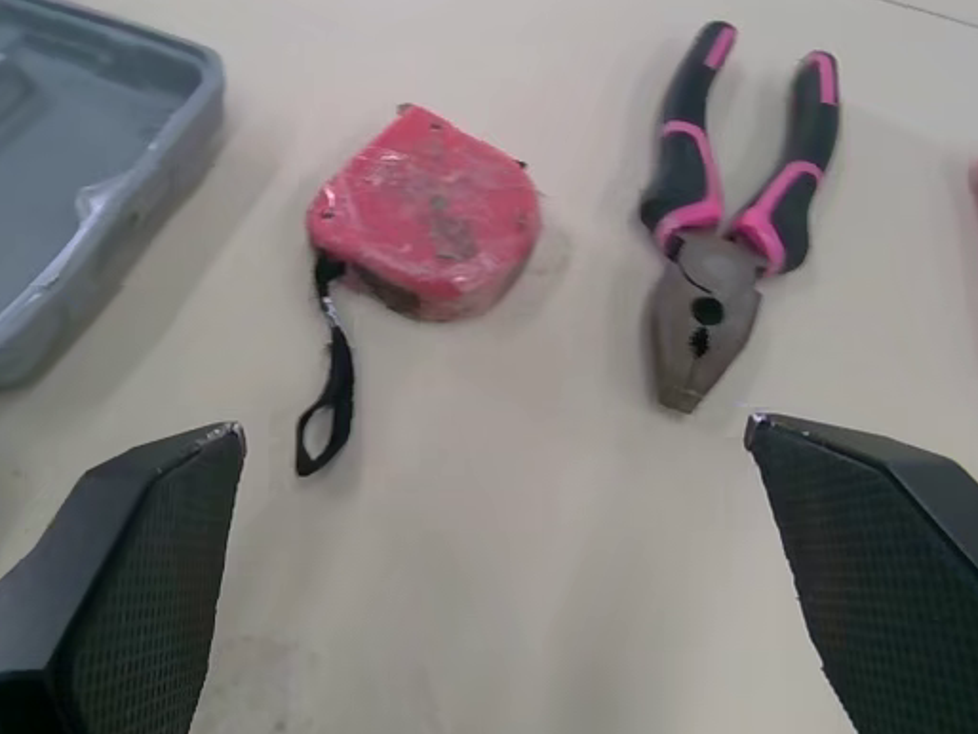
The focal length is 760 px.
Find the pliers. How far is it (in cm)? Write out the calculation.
Pixel: (706, 295)
Edge pixels: (642, 201), (806, 244)
Span in pixels = √((806 − 642)² + (244 − 201)²) = 170 px
Physical span ≈ 4.7 cm
Depth = focal length × physical span / span in pixels = 760 × 4.7 / 170 = 21.0 cm
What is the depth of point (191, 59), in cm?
21.9
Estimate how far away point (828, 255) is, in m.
0.224
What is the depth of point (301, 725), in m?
0.156
